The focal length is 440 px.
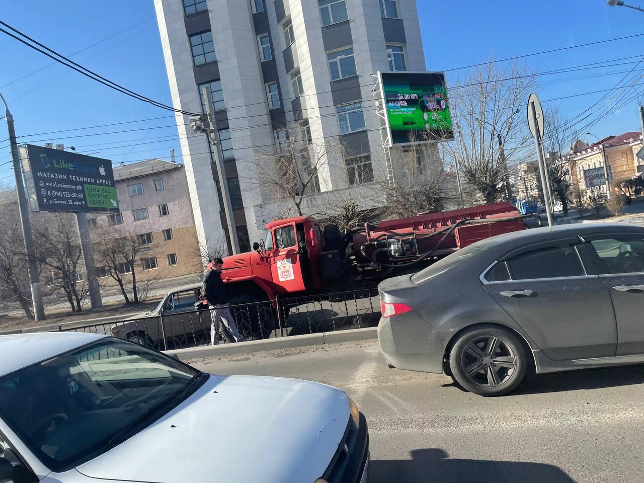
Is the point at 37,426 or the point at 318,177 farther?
the point at 318,177

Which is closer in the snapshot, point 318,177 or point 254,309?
point 254,309

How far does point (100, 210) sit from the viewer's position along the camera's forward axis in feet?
79.9

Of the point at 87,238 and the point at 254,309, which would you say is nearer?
the point at 254,309

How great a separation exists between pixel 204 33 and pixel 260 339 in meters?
26.7

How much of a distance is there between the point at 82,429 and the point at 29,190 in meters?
22.6

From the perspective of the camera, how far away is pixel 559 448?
3.23m

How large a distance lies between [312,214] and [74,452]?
2007cm

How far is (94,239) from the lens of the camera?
81.1ft

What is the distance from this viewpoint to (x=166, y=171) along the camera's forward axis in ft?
128

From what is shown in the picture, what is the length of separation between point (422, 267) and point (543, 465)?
23.8ft

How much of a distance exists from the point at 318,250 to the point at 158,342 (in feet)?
13.0

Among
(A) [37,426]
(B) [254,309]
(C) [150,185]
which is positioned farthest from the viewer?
(C) [150,185]

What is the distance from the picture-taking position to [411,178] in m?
19.8

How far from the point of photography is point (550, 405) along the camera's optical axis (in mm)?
3918

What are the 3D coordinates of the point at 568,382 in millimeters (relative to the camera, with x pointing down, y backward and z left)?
(1404, -4355, -2455)

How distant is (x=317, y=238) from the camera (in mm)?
10055

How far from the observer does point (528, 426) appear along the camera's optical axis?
3.60m

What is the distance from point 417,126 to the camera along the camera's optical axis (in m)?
23.5

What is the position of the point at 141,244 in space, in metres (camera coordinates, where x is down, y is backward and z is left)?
(0.16, -24.70, 10.21)

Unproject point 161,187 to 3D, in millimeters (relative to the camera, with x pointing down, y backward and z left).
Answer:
(-4811, -39312, 14389)

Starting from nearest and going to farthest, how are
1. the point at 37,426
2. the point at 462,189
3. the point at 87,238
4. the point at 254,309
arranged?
the point at 37,426 → the point at 254,309 → the point at 462,189 → the point at 87,238

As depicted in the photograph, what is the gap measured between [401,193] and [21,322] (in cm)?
1889
